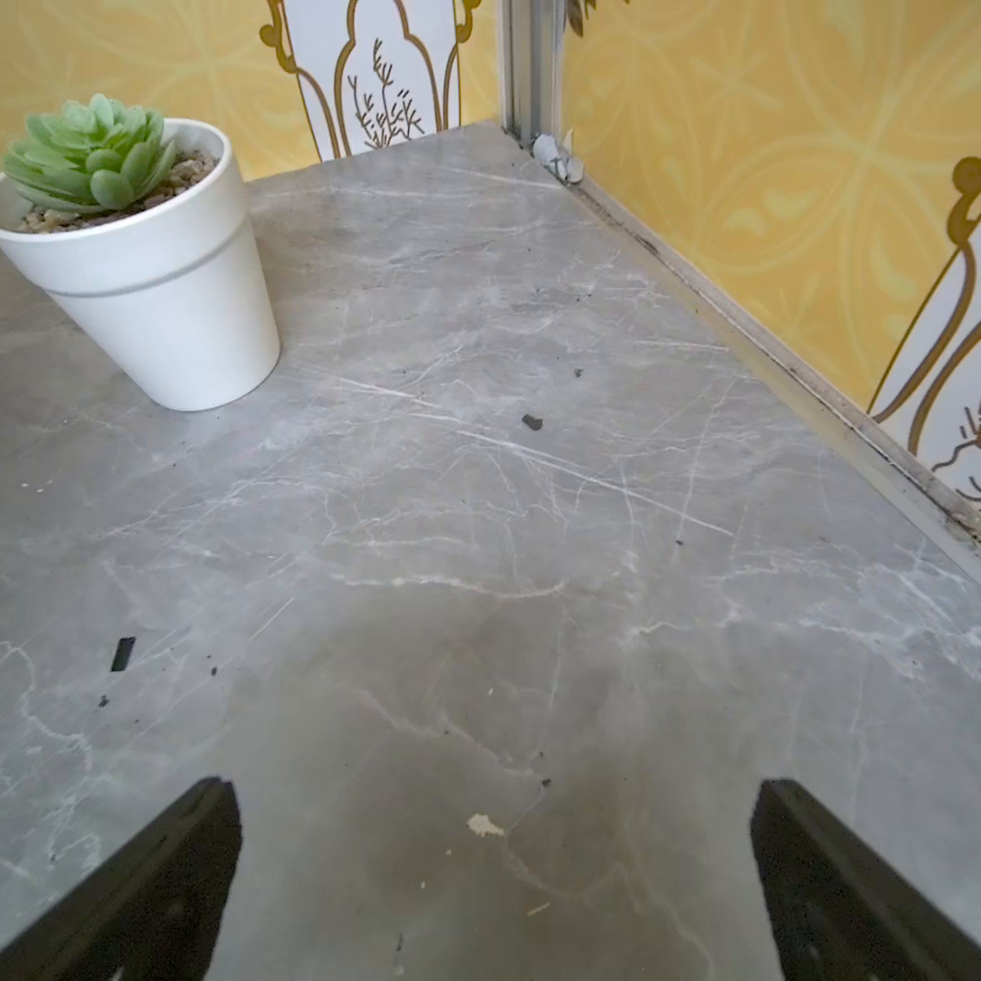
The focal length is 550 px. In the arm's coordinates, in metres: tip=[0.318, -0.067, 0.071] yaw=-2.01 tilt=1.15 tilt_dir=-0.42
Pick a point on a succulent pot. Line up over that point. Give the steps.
Succulent pot: at (157, 280)
Where the gripper would land: (502, 870)
Error right in the image ~ -0.128 m
Error up in the image ~ 0.167 m
Image right, in the arm's axes = (cos(yaw), sin(yaw)) = (cos(-2.01), sin(-2.01)) = (-0.425, -0.905)
Image up, in the arm's axes = (-sin(yaw), cos(yaw)) = (0.905, -0.425)
Move = error right * image right + error up * image up = -0.128 * (-0.425, -0.905) + 0.167 * (0.905, -0.425) = (0.206, 0.045) m
Goal = tip + move = (0.318, -0.067) + (0.206, 0.045) = (0.524, -0.022) m
Length of the move = sqrt(0.206**2 + 0.045**2) = 0.211 m
Lined up already (within 0.02 m)? 0.211 >= 0.02, so no
